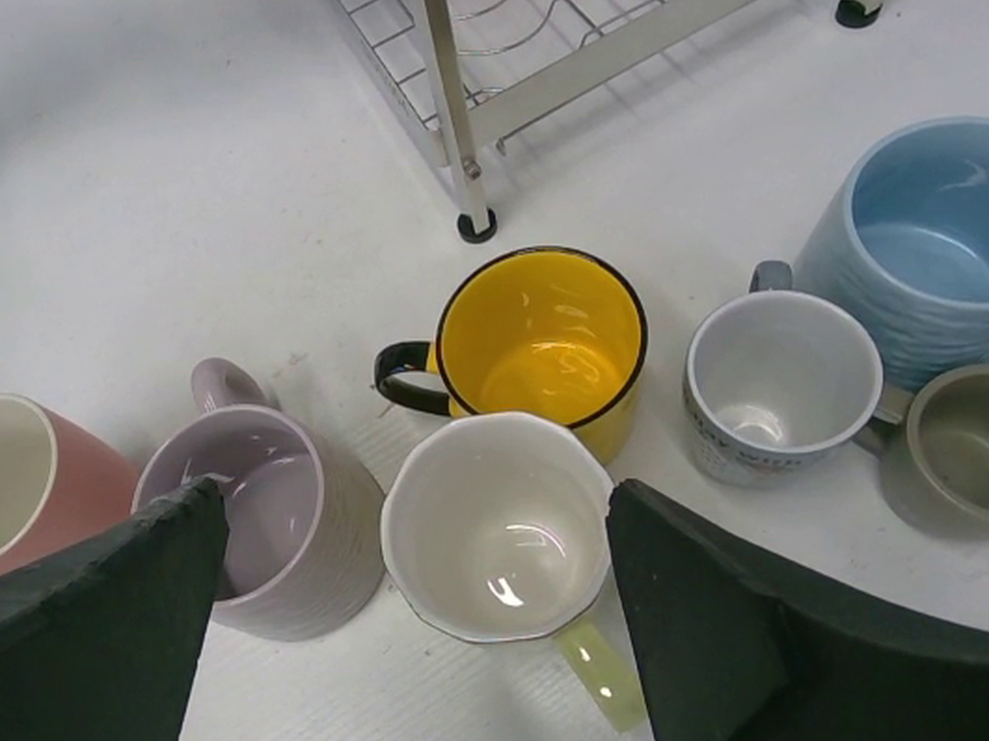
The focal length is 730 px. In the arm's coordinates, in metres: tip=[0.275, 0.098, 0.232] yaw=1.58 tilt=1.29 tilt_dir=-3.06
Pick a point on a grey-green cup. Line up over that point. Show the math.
Grey-green cup: at (945, 440)
Going straight down, the gripper lands at: (522, 617)
Offset right in the image ≈ 0.194 m
Offset up in the image ≈ 0.071 m
Image right, in the arm's axes = (cos(yaw), sin(yaw)) = (cos(1.58), sin(1.58)) = (-0.009, 1.000)
Image up, in the arm's axes = (-sin(yaw), cos(yaw)) = (-1.000, -0.009)
Move = offset right * image right + offset up * image up = 0.194 * (-0.009, 1.000) + 0.071 * (-1.000, -0.009) = (-0.073, 0.193) m
Goal = tip + move = (0.275, 0.098) + (-0.073, 0.193) = (0.202, 0.291) m
Length of the move = sqrt((-0.073)^2 + 0.193^2) = 0.206 m
Lined up to begin with (within 0.02 m)? 0.206 >= 0.02, so no
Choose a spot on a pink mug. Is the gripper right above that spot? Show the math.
Pink mug: at (8, 483)
Going straight down, the gripper lands at: (522, 617)
Offset right in the image ≈ -0.255 m
Offset up in the image ≈ 0.066 m
Image right, in the arm's axes = (cos(yaw), sin(yaw)) = (cos(1.58), sin(1.58)) = (-0.009, 1.000)
Image up, in the arm's axes = (-sin(yaw), cos(yaw)) = (-1.000, -0.009)
Move = offset right * image right + offset up * image up = -0.255 * (-0.009, 1.000) + 0.066 * (-1.000, -0.009) = (-0.064, -0.256) m
Goal = tip + move = (0.275, 0.098) + (-0.064, -0.256) = (0.211, -0.158) m
Length of the move = sqrt((-0.064)^2 + (-0.256)^2) = 0.264 m
Lined up (within 0.02 m)? 0.264 >= 0.02, so no
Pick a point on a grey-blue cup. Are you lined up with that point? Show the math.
Grey-blue cup: at (911, 250)
Going straight down, the gripper lands at: (522, 617)
Offset right in the image ≈ 0.201 m
Offset up in the image ≈ 0.168 m
Image right, in the arm's axes = (cos(yaw), sin(yaw)) = (cos(1.58), sin(1.58)) = (-0.009, 1.000)
Image up, in the arm's axes = (-sin(yaw), cos(yaw)) = (-1.000, -0.009)
Move = offset right * image right + offset up * image up = 0.201 * (-0.009, 1.000) + 0.168 * (-1.000, -0.009) = (-0.170, 0.199) m
Goal = tip + move = (0.275, 0.098) + (-0.170, 0.199) = (0.105, 0.297) m
Length of the move = sqrt((-0.170)^2 + 0.199^2) = 0.262 m
Lined up (within 0.02 m)? 0.262 >= 0.02, so no
